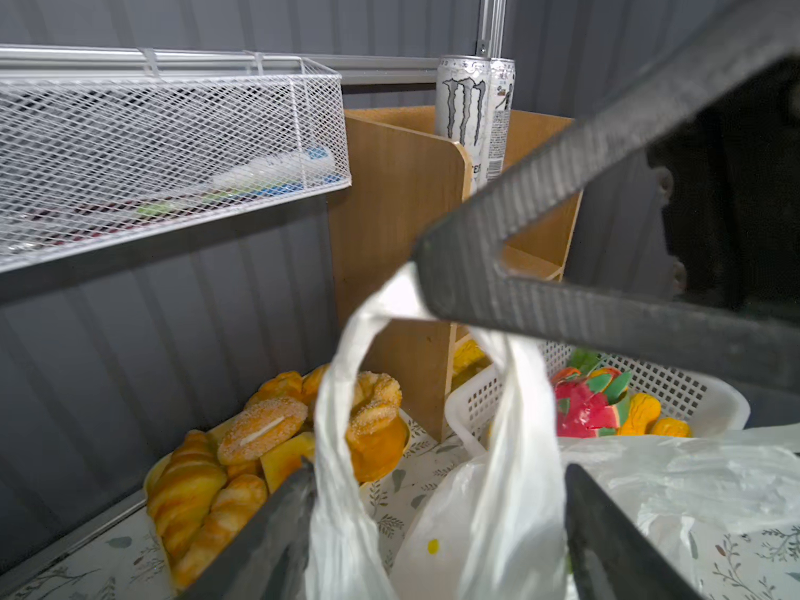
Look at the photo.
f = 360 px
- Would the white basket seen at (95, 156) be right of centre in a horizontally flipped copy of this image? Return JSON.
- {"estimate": "yes"}
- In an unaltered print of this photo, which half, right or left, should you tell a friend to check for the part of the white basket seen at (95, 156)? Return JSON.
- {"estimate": "left"}
